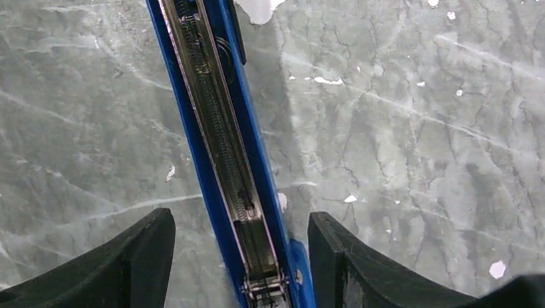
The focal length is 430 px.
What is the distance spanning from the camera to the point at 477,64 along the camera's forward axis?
0.545 feet

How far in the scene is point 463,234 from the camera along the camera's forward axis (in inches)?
7.01

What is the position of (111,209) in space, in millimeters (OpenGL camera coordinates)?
(-69, -24, -182)

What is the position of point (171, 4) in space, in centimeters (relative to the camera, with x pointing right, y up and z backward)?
(-3.2, 4.7, -13.5)

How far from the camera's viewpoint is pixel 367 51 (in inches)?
6.57

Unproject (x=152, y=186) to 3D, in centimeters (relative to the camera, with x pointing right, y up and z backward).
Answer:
(-5.1, -1.4, -17.9)

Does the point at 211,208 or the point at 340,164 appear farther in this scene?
the point at 340,164

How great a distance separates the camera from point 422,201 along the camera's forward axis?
0.578 ft

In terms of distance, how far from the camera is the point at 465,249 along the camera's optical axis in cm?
17.9

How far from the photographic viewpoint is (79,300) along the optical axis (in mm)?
72

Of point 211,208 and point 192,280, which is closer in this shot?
point 211,208

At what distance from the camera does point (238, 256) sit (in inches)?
6.36

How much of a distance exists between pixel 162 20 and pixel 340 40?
67 mm

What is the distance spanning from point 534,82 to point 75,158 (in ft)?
0.607

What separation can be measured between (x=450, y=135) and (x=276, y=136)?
2.67 inches

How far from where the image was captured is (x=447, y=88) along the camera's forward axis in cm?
16.8

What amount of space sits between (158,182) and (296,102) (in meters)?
0.066

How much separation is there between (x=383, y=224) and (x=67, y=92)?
141 millimetres

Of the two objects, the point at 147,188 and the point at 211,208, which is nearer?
the point at 211,208

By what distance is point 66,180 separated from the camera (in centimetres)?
18.1
